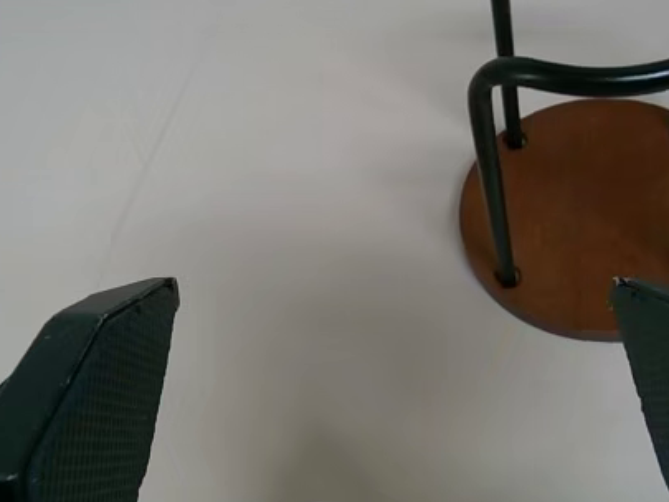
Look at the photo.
Between the point at x=301, y=175 and the holder near x=612, y=213, the one that lies farther from the camera is the point at x=301, y=175.
Between the point at x=664, y=269 and the point at x=317, y=131, the one that lies farther from the camera is the point at x=317, y=131.
Between the point at x=469, y=473 and the point at x=98, y=177, the one that lies farther from the camera is the point at x=98, y=177.
